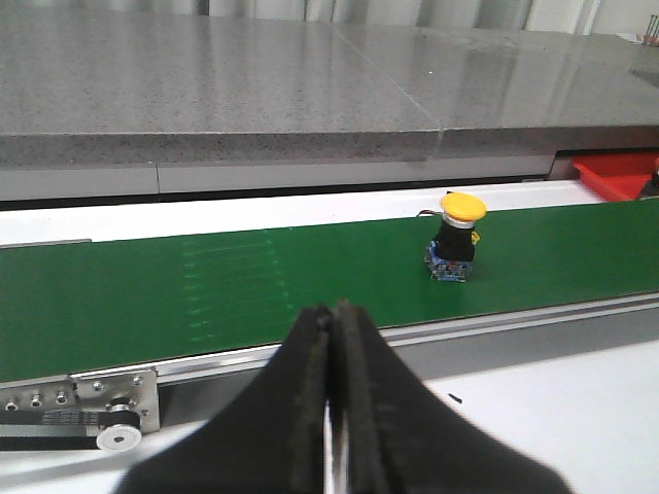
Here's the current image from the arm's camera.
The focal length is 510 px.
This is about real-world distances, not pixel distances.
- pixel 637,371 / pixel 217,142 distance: 515 mm.
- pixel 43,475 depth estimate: 349 mm.
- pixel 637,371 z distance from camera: 499 mm.
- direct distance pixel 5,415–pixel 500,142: 656 mm.
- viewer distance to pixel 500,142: 734 mm.
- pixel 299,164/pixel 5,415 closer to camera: Pixel 5,415.
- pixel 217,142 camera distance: 621 mm.
